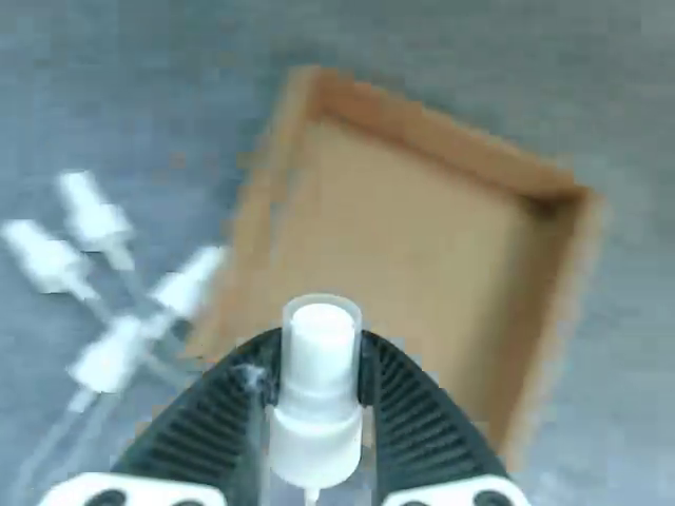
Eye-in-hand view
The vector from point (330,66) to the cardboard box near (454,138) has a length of 8.6 cm.
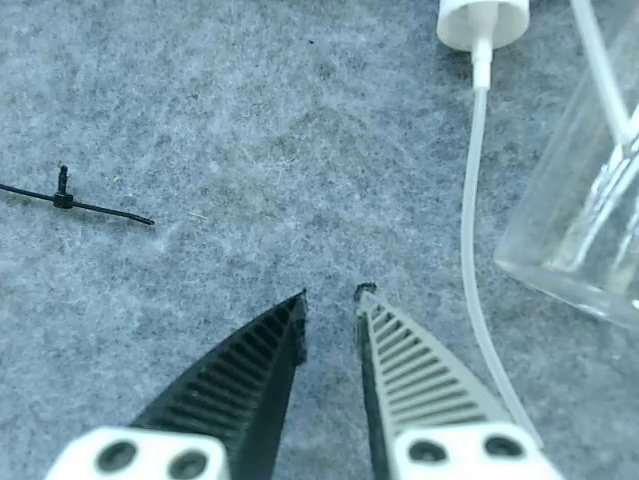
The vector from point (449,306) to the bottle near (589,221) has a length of 4.3 cm.
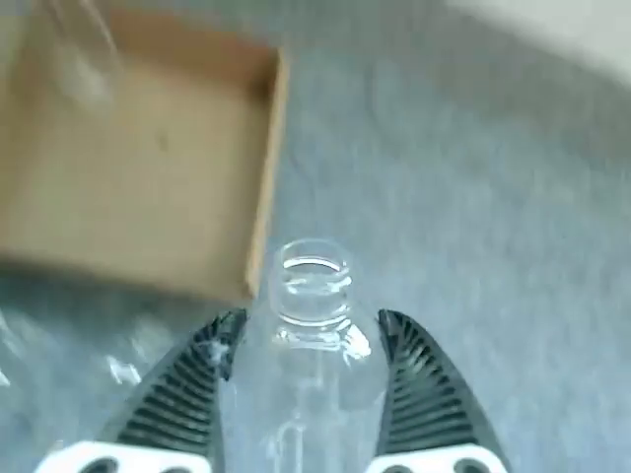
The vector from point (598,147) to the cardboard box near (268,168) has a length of 32.4 cm.
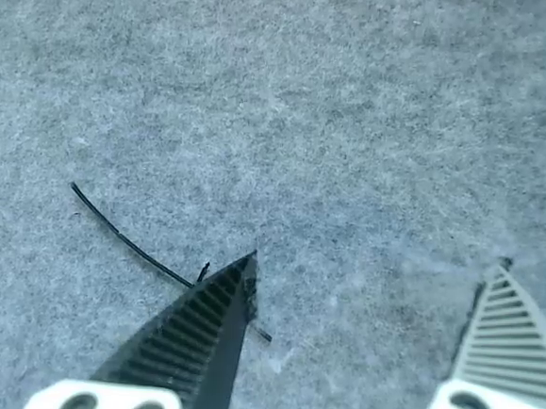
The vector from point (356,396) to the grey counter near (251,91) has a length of 12.6 cm.
